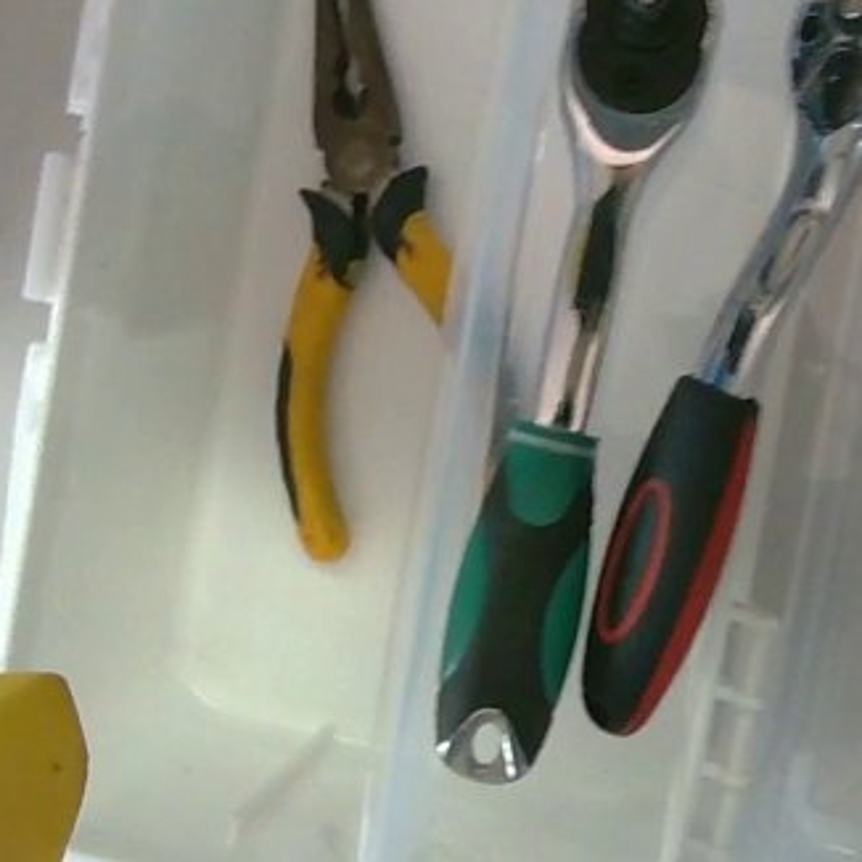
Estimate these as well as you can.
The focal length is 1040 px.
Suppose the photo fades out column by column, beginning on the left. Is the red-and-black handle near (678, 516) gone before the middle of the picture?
no

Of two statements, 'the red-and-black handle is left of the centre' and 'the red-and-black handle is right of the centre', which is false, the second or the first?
the first

